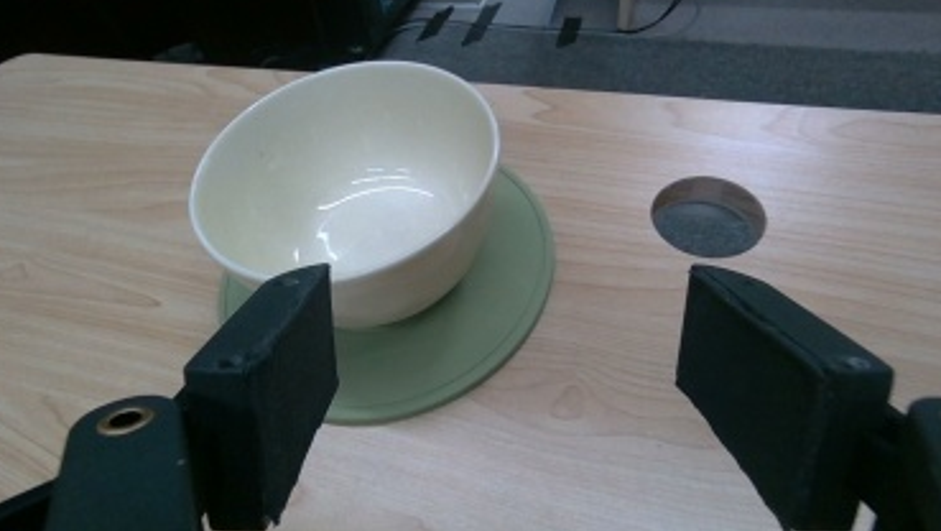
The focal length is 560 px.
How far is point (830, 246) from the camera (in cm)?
23.5
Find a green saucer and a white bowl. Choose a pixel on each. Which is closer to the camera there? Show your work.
Green saucer: pixel (414, 363), depth ≈ 22.8 cm
White bowl: pixel (350, 169), depth ≈ 26.9 cm
Compare the depths: 22.8 < 26.9
Closer: green saucer
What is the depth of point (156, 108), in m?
0.38
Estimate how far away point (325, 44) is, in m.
1.40
